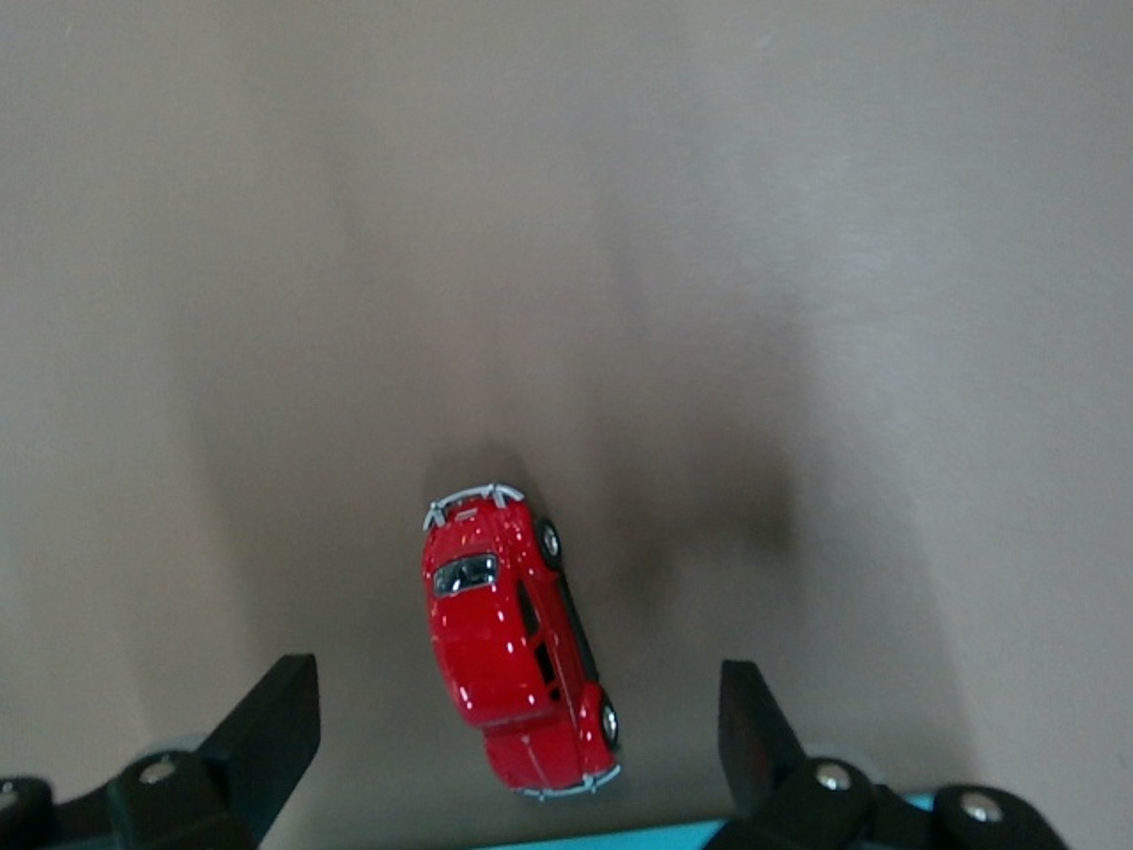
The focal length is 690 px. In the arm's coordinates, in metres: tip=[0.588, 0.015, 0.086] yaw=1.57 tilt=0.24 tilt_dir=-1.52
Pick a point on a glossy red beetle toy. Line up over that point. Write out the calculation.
Glossy red beetle toy: at (516, 641)
Where the gripper would land: (591, 568)
Offset right in the picture ≈ -0.016 m
Offset up in the picture ≈ -0.011 m
Picture right, in the arm's axes = (cos(yaw), sin(yaw)) = (cos(1.57), sin(1.57)) = (0.001, 1.000)
Picture up, in the arm's axes = (-sin(yaw), cos(yaw)) = (-1.000, 0.001)
Move = offset right × picture right + offset up × picture up = -0.016 × (0.001, 1.000) + (-0.011) × (-1.000, 0.001) = (0.011, -0.016) m
New position = tip + move = (0.588, 0.015) + (0.011, -0.016) = (0.599, -0.001) m
Distance to move = √(0.011² + (-0.016)²) = 0.019 m
Lined up to begin with (within 0.02 m)? 0.019 < 0.02, so yes
